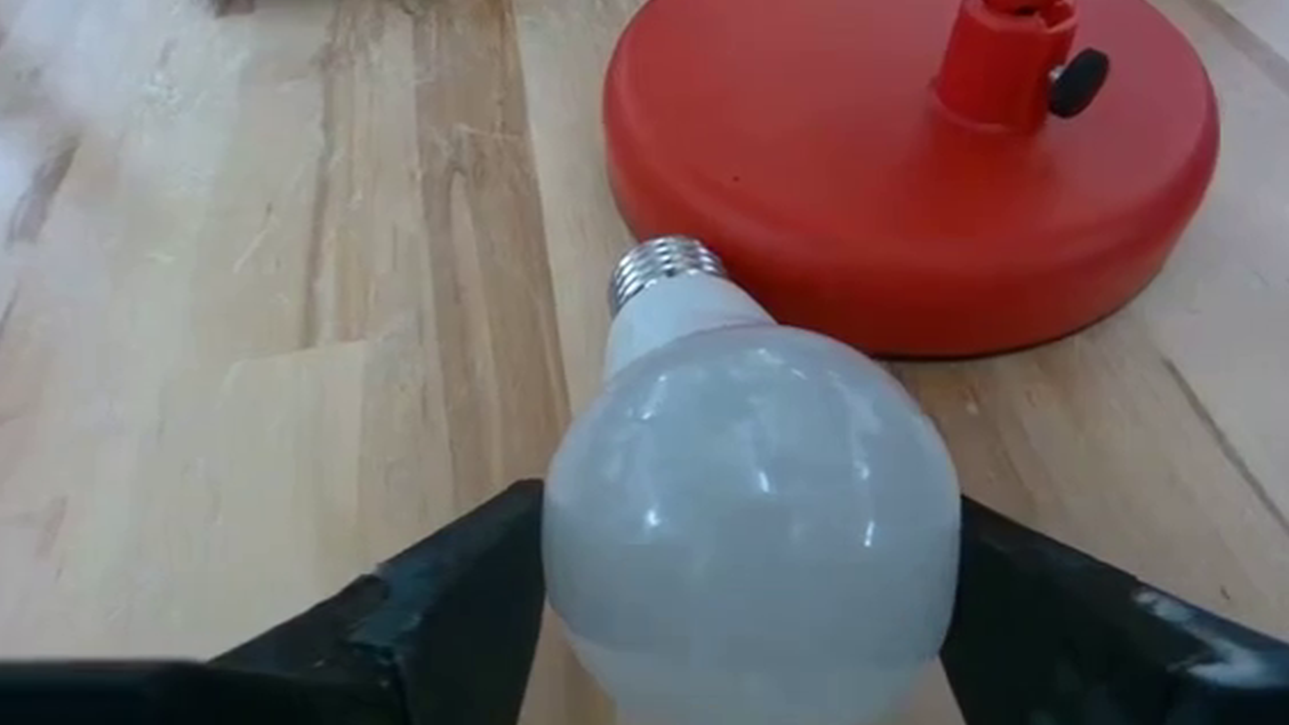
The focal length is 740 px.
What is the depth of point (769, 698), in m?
0.09
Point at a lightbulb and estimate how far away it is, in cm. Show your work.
Pixel: (753, 513)
Opposite edges: (560, 448), (953, 577)
Size in the image = √((953 − 560)² + (577 − 448)²) = 414 px
Physical size ≈ 5.1 cm
Depth = focal length × physical size / size in the image = 740 × 5.1 / 414 = 9.1 cm
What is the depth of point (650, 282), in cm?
13.9
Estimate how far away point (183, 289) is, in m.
0.18
